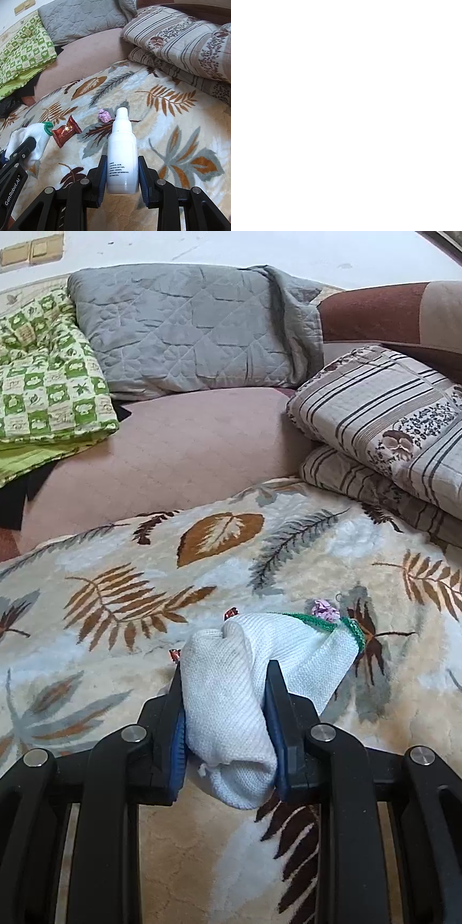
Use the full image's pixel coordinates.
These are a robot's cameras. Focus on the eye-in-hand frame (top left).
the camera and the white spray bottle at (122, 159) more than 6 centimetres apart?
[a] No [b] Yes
b
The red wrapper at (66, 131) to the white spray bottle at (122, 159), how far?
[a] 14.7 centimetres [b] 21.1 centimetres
b
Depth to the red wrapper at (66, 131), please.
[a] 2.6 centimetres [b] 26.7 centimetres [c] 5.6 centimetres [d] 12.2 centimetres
b
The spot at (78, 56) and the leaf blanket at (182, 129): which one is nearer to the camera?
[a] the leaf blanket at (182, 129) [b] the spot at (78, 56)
a
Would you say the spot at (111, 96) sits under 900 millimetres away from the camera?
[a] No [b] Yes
b
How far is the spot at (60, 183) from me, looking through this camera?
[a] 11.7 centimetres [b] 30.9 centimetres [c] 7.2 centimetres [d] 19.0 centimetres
d
